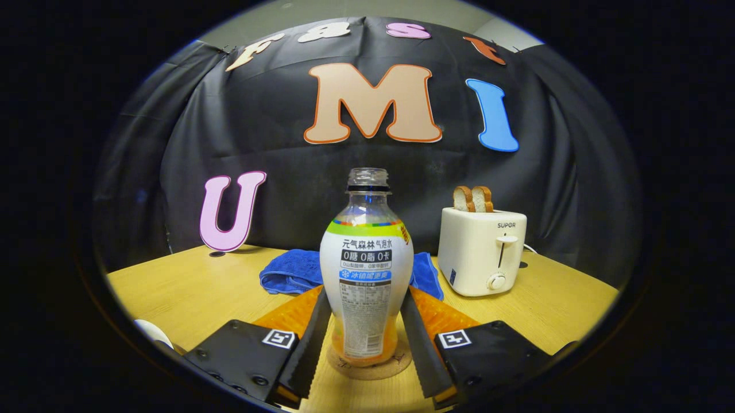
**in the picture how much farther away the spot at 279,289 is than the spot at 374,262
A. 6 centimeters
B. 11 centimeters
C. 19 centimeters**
C

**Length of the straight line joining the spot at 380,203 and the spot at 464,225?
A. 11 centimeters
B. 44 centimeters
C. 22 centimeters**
C

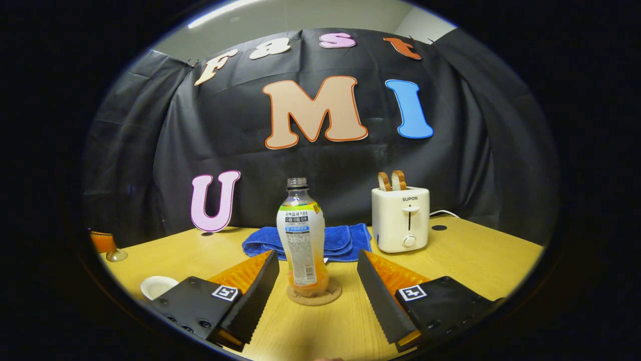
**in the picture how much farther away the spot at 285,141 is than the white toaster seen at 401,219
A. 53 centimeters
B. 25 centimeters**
B

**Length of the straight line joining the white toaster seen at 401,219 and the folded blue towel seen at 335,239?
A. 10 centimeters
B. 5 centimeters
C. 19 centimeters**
C

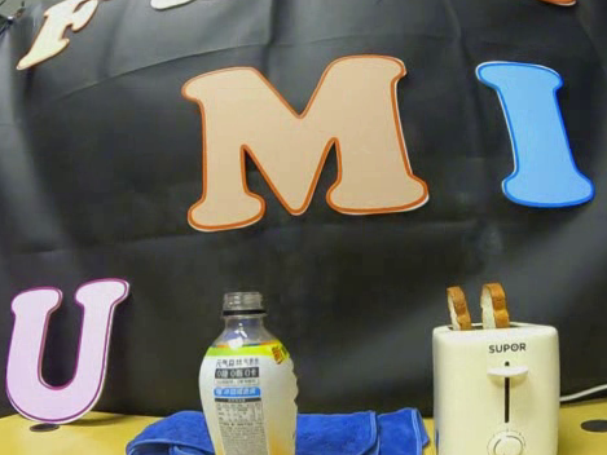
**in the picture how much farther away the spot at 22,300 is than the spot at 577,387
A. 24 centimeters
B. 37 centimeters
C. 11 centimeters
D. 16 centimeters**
D

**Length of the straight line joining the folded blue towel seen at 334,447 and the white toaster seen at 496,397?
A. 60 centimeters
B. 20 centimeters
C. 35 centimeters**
B

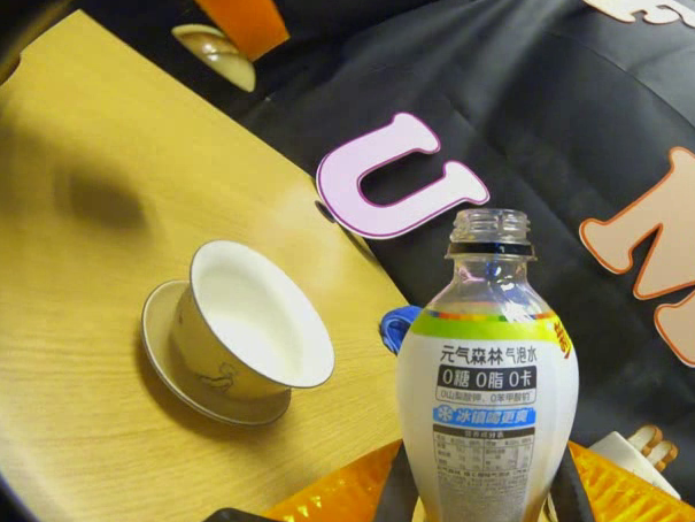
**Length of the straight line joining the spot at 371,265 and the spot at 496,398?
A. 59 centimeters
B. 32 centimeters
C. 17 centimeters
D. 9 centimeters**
A

